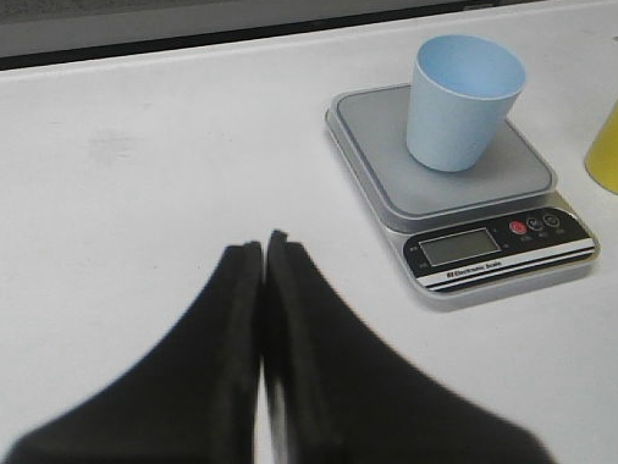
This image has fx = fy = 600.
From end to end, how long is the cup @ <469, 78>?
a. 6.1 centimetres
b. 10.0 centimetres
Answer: b
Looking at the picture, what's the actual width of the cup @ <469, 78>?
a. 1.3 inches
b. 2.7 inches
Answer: b
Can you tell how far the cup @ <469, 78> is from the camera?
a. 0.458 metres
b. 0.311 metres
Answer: a
